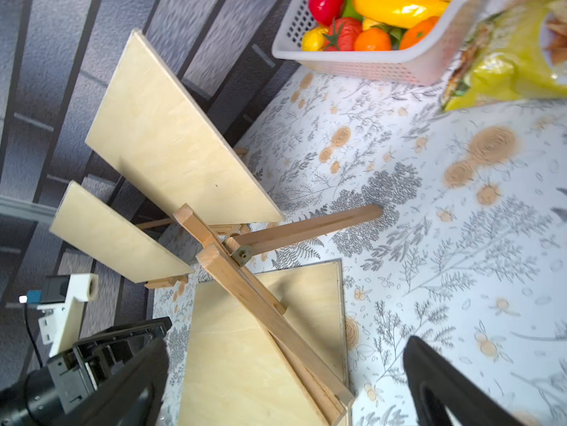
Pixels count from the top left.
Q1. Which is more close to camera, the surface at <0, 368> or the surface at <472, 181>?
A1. the surface at <472, 181>

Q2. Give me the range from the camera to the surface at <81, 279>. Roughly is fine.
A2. 282 mm

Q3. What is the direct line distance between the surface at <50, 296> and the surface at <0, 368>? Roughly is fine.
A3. 566 mm

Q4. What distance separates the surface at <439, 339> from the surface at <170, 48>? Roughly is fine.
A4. 709 mm

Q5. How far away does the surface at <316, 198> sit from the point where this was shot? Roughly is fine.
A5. 436 mm

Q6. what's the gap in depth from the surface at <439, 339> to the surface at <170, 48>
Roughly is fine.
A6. 291 mm

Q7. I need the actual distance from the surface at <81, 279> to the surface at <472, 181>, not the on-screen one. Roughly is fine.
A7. 475 mm

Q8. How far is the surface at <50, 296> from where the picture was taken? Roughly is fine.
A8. 270 mm

